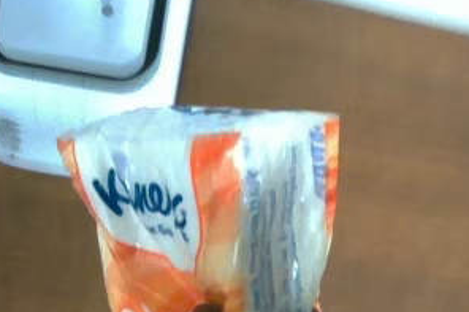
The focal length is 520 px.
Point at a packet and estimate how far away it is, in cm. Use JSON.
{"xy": [205, 181], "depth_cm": 7.9}
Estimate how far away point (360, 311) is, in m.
0.253
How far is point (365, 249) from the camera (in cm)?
26.3
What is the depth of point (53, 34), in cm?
20.6
